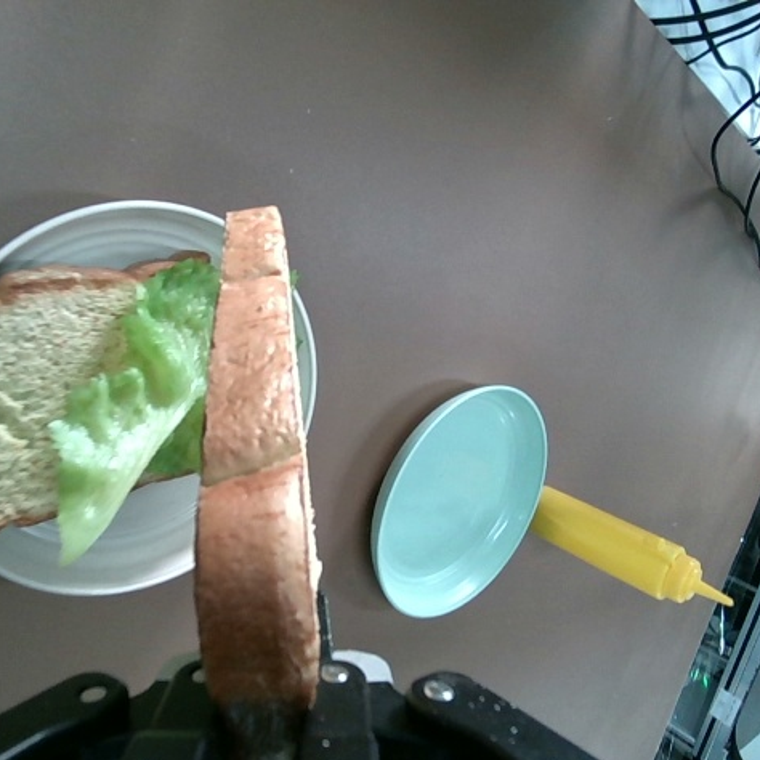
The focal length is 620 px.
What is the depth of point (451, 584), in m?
0.535
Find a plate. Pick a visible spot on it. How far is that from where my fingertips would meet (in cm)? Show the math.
Where the fingertips would meet: pixel (282, 626), depth ≈ 16.4 cm
Plate: pixel (460, 493), depth ≈ 52.4 cm
Ahead = object depth - fingertip depth = 52.4 - 16.4 = 36.0 cm
Right of the fingertips ≈ 12.8 cm
Down from the fingertips ≈ 2.3 cm
Straight-line distance = sqrt(ahead^2 + right^2 + down^2) = sqrt(36.0^2 + 12.8^2 + 2.3^2) = 38.3 cm
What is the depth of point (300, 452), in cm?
11.0
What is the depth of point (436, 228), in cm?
42.3
